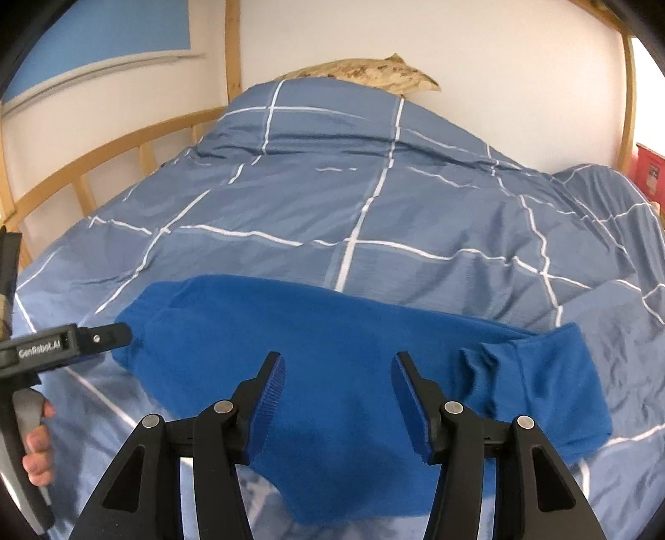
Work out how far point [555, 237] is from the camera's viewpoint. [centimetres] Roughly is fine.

35

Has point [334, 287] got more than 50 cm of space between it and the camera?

Nope.

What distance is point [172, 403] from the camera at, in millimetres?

148

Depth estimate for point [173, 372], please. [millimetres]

161

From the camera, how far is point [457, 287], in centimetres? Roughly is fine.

27

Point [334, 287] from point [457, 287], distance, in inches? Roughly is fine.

5

